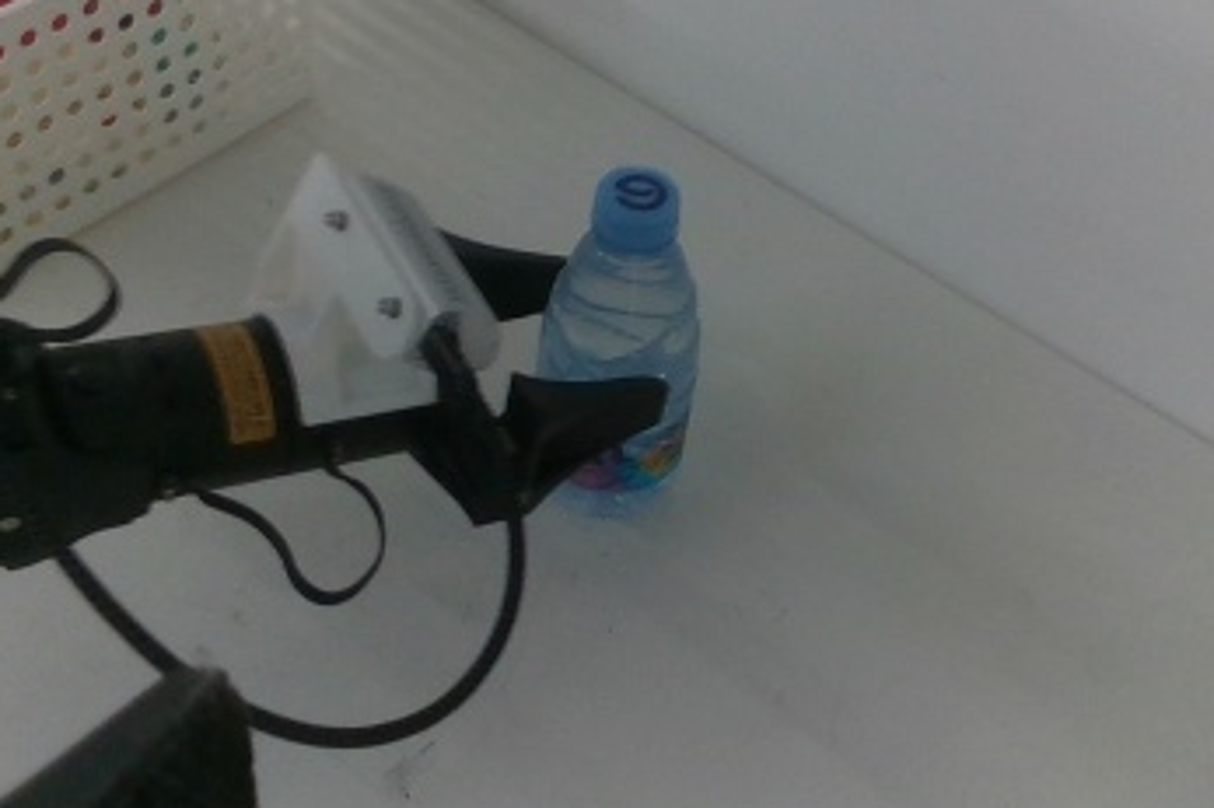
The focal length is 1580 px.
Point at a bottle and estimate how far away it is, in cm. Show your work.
Position in the image: (624, 351)
Endpoints: (539, 326), (700, 341)
Size in the image = sqrt((700 - 539)^2 + (341 - 326)^2) = 162 px
True size: about 6.1 cm
Distance from the camera = focal length * true size / size in the image = 1580 * 6.1 / 162 = 59.5 cm
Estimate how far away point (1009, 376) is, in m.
0.77
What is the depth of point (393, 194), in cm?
52.0
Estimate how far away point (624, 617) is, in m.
0.66
